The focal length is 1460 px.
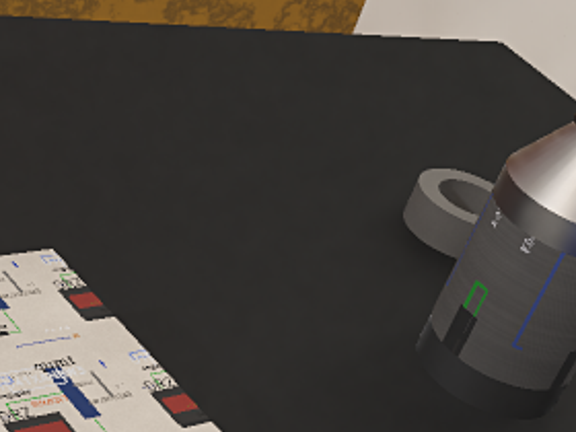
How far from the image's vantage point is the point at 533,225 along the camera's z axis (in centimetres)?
54.5

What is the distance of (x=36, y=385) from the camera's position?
1.435ft

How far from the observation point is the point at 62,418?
42.9cm

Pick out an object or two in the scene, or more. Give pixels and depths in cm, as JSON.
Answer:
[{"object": "bottle", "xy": [548, 258], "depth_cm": 54.6}]

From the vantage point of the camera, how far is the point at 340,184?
70.6 centimetres

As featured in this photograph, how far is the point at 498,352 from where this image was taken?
56.6cm
